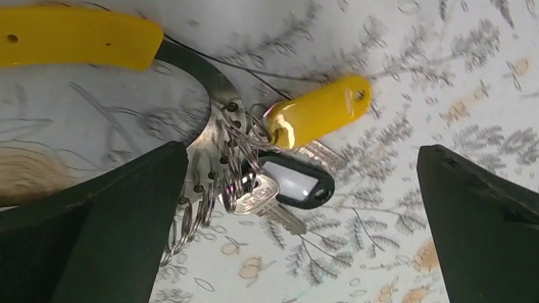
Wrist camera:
<question>Suppose a fan blew on the curved yellow strip located at (36, 35) from the side that faces away from the centre of the picture. Which way would it get pushed, right or left?</question>
<answer>right</answer>
<question>Shove the yellow-tagged key located at (299, 121) toward the curved yellow strip located at (36, 35): does it go left or right in this picture?</question>
<answer>left</answer>
